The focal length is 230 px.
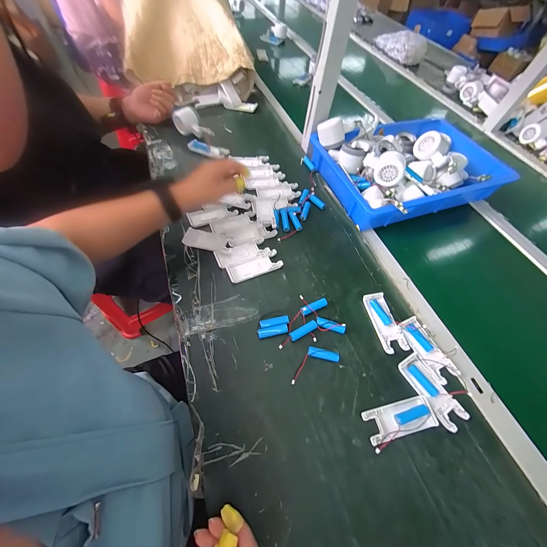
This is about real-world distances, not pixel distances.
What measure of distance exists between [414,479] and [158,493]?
31.7 cm

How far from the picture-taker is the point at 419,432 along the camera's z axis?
0.337m

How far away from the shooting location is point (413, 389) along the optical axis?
1.191 ft

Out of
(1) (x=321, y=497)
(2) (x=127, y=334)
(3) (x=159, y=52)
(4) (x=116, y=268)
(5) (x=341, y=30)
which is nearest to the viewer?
(1) (x=321, y=497)

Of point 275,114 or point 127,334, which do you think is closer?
point 275,114

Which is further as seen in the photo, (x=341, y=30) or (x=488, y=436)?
(x=341, y=30)

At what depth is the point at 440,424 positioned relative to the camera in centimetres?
33.8

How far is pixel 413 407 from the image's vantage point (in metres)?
0.345

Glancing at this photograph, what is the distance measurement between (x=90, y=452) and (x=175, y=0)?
115.5 cm

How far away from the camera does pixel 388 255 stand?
0.492 metres

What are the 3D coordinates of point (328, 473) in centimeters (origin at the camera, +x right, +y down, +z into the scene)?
(7.2, 26.0, 30.5)

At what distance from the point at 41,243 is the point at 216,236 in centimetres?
25.6

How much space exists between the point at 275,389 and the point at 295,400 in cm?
3.2

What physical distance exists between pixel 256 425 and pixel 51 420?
0.227 meters

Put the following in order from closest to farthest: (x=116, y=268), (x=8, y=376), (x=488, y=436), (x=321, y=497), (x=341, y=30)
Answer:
(x=8, y=376)
(x=321, y=497)
(x=488, y=436)
(x=341, y=30)
(x=116, y=268)

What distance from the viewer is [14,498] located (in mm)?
158

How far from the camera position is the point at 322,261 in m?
0.477

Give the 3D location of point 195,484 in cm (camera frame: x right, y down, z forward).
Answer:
(-9.7, 26.2, 29.2)

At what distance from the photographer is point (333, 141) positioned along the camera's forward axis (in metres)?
0.541

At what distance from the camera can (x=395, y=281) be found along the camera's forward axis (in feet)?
1.520

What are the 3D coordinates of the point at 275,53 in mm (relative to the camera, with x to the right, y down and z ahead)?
(10, -1038, 1109)

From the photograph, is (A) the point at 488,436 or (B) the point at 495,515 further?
(A) the point at 488,436

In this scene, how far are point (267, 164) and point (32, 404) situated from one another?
1.970ft
